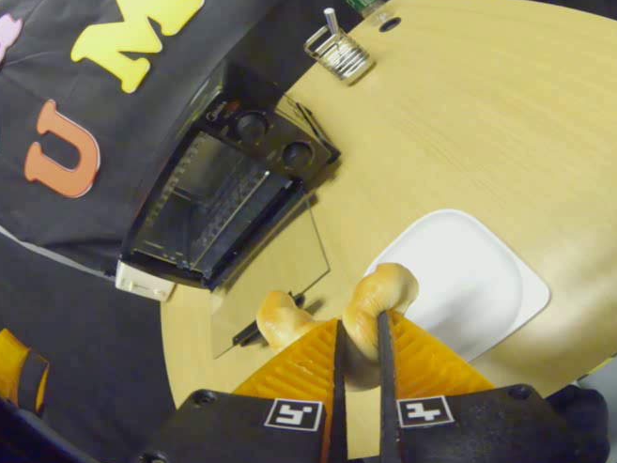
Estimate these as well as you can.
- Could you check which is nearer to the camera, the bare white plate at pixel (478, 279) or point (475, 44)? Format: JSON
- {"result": "bare white plate at pixel (478, 279)"}
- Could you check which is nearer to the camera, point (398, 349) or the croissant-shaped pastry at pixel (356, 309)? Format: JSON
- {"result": "point (398, 349)"}
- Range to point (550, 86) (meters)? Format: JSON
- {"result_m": 0.187}
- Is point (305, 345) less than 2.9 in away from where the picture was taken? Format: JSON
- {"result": false}
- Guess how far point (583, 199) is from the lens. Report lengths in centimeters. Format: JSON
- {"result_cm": 15.3}
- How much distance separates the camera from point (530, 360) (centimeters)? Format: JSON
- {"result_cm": 15.0}
